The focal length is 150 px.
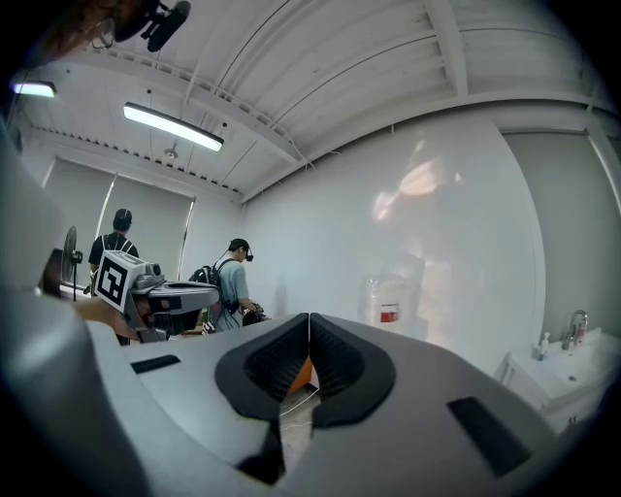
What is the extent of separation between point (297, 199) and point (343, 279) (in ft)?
3.956

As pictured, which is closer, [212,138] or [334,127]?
[212,138]

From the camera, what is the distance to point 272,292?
1893 millimetres

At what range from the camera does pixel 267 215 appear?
2360 millimetres

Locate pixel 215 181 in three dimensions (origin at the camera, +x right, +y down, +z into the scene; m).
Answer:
(-1.864, -1.264, 2.434)

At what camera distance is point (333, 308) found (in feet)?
4.077

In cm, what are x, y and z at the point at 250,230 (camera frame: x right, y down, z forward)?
(-116.4, -29.2, 269.3)

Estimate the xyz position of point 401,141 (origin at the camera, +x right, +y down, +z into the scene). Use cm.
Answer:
(82.0, -95.3, 104.5)

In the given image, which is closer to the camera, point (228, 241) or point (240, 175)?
point (240, 175)

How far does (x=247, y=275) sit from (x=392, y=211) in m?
2.416

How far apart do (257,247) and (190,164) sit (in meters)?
1.885

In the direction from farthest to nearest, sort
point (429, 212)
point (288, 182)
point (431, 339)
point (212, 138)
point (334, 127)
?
point (288, 182)
point (334, 127)
point (212, 138)
point (429, 212)
point (431, 339)

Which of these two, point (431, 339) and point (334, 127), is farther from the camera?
point (334, 127)

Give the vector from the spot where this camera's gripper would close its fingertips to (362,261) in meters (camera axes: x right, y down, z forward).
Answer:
(0.422, 0.076, 1.044)

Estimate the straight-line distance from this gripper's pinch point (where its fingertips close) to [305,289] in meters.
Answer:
1.469

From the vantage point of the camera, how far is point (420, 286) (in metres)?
0.817

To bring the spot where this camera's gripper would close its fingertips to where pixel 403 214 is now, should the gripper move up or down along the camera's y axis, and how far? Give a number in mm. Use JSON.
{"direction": "up", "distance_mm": 291}

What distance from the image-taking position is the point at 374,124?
1.061 metres

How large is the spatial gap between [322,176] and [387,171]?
0.774m

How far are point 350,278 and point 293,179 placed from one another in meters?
1.640

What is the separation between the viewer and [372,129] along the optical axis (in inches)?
43.99

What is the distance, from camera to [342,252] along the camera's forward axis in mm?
1298

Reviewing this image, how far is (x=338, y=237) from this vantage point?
4.444 feet

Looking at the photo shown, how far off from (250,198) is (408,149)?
295.1cm

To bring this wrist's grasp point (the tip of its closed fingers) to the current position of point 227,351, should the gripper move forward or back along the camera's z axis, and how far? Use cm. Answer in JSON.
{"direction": "back", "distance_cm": 5.6}

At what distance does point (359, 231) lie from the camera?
1.216 metres

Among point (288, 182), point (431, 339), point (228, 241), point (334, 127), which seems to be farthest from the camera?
point (228, 241)
